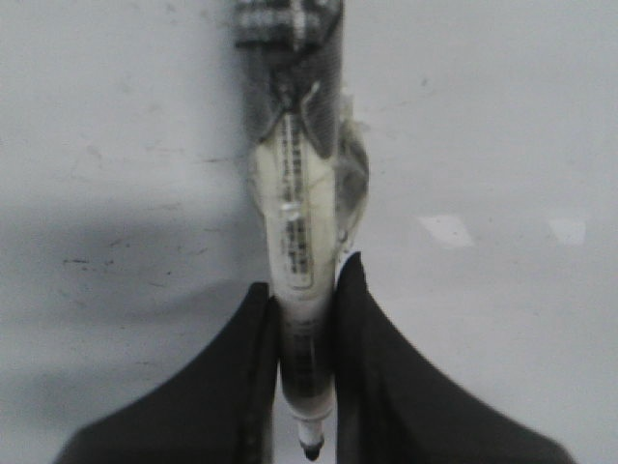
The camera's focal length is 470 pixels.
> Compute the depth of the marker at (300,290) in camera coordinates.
Around 10.6 centimeters
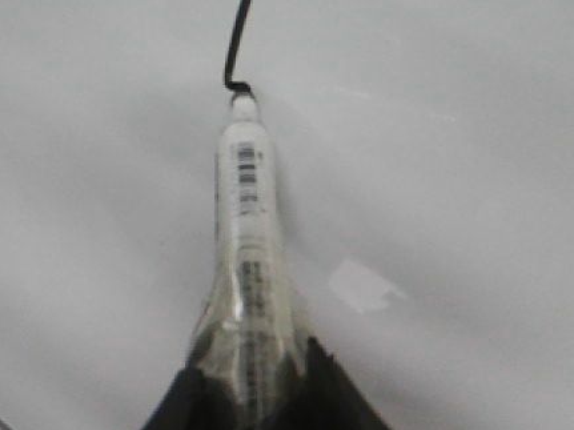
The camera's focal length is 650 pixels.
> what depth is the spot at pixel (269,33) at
Around 17.9 centimeters
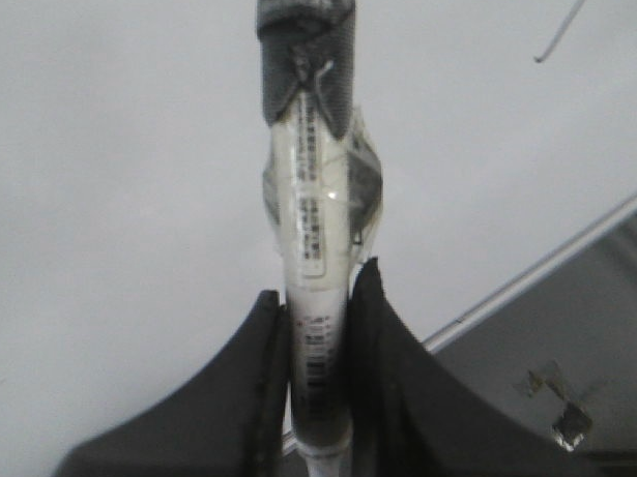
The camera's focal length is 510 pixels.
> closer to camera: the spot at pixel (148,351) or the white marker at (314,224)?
The white marker at (314,224)
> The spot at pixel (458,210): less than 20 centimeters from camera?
Nope
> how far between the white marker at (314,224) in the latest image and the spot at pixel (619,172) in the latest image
Around 38.6 centimeters
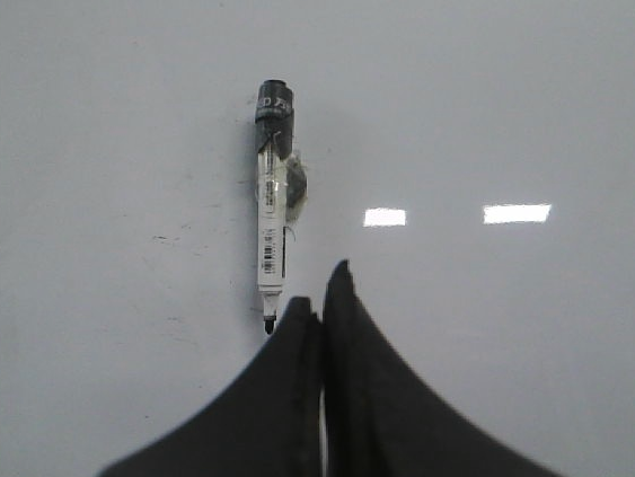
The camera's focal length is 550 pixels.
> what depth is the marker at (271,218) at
Around 30.0 centimeters
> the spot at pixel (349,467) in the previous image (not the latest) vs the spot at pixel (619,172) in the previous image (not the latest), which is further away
The spot at pixel (619,172) in the previous image (not the latest)
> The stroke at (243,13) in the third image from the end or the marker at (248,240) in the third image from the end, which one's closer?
The marker
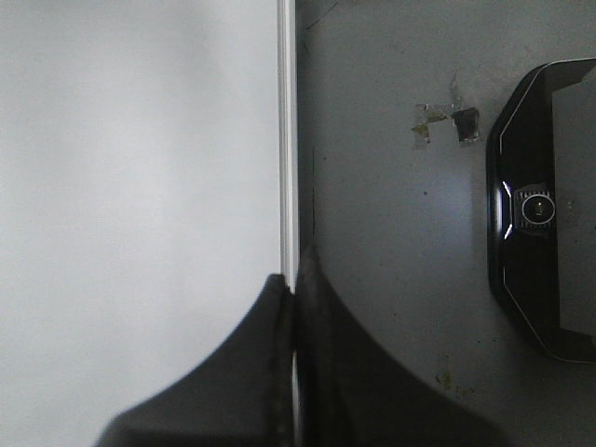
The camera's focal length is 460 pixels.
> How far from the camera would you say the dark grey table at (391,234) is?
Around 98.2 centimeters
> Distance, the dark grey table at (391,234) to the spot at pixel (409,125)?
Around 23.7 centimeters
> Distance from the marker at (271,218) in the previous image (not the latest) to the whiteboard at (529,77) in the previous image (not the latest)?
Around 17.7 centimeters
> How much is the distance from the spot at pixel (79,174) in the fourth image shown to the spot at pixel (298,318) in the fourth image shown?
Around 25.7 centimeters
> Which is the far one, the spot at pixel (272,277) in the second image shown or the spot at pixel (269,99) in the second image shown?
The spot at pixel (269,99) in the second image shown
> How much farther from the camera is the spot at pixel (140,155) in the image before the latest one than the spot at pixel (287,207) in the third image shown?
22.5 centimeters
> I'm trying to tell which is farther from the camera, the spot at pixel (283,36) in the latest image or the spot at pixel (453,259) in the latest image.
The spot at pixel (453,259) in the latest image
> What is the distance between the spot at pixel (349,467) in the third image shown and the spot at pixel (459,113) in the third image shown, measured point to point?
Around 25.9 centimeters
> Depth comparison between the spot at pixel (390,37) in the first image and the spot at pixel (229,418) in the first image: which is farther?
The spot at pixel (390,37) in the first image
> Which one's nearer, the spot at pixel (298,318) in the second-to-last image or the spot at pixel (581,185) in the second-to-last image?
The spot at pixel (298,318) in the second-to-last image
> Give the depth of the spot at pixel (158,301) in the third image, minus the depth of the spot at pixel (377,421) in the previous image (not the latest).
21.7 centimeters
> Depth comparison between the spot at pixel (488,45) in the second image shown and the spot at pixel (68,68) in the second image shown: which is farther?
The spot at pixel (68,68) in the second image shown
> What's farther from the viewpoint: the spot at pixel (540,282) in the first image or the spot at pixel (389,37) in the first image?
The spot at pixel (540,282) in the first image
